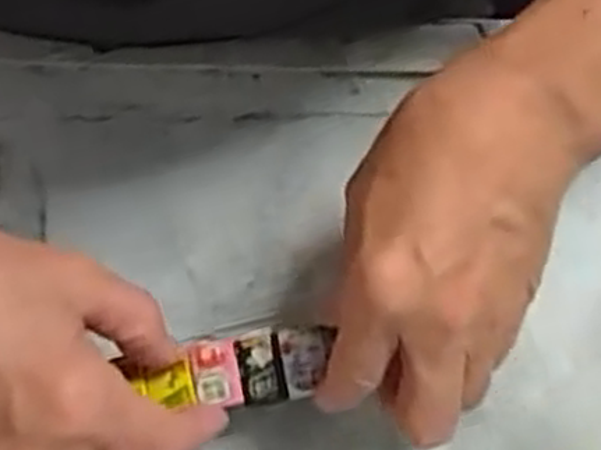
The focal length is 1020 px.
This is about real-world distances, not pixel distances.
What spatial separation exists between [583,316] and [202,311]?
15.5 cm

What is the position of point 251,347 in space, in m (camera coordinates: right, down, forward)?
(-0.018, 0.046, 0.383)

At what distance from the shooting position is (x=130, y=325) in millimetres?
354

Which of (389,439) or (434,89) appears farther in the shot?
(389,439)

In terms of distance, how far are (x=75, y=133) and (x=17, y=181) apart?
0.100 feet

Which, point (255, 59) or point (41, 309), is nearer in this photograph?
point (41, 309)

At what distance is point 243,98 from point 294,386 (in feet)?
0.408

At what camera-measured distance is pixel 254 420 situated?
15.67 inches

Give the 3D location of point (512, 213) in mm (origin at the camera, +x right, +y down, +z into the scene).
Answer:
(67, -4, 319)

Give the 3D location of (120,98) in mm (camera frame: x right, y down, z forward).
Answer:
(-75, -53, 428)

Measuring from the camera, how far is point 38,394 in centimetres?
30.4

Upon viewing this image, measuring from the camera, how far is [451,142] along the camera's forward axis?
316 mm

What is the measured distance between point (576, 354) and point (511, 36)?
0.499 ft

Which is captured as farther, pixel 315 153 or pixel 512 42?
pixel 315 153

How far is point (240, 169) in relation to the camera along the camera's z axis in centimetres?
42.4

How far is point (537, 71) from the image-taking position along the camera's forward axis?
0.310 m

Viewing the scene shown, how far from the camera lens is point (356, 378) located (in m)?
0.343

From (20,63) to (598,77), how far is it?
0.243 metres

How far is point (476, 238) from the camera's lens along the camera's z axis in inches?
12.49

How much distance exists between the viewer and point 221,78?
16.87 inches

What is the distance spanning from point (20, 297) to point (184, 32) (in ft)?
0.521
